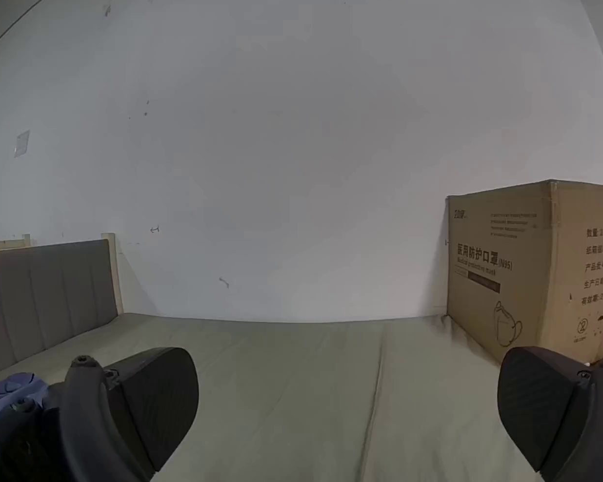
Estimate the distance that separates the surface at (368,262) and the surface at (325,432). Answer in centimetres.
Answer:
Around 70.4cm.
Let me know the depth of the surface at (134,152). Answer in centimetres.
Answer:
Around 113.8cm.
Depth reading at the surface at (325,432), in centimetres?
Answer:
Around 46.4cm.
